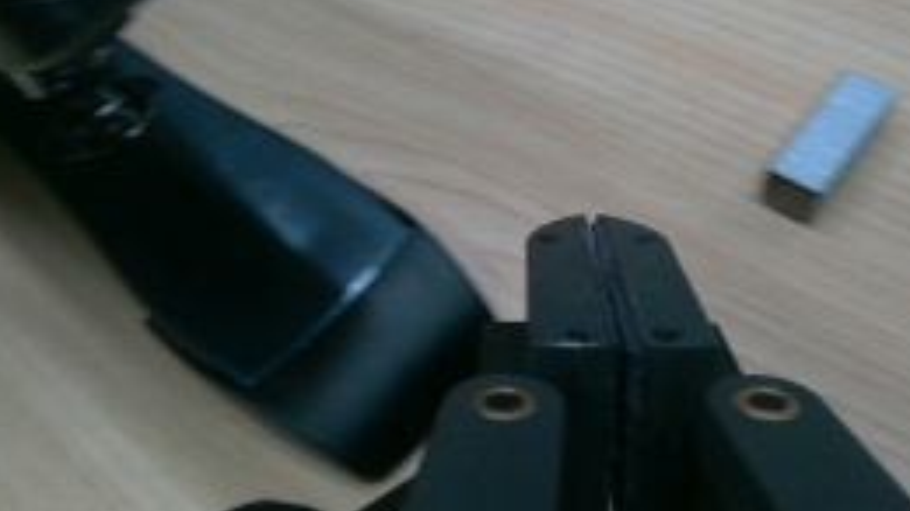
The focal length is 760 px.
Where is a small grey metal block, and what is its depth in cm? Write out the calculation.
Location: (824, 145)
Endpoints: (802, 125), (852, 163)
Span in the image = √((852 − 802)² + (163 − 125)²) = 63 px
Physical span ≈ 1.3 cm
Distance = focal length × physical span / span in the image = 760 × 1.3 / 63 = 15.7 cm
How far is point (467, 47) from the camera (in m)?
0.20
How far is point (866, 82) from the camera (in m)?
0.17
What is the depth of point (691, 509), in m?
0.07
